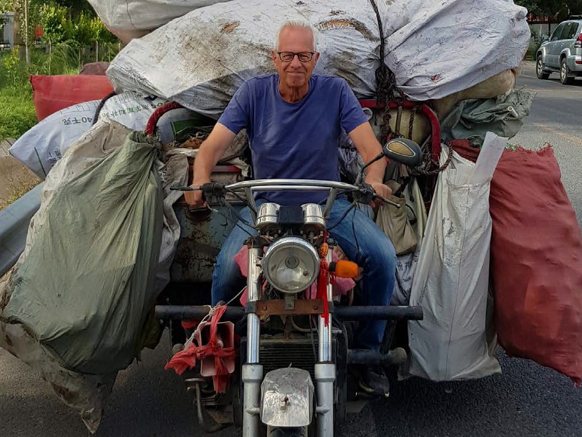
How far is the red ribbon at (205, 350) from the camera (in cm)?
345.9
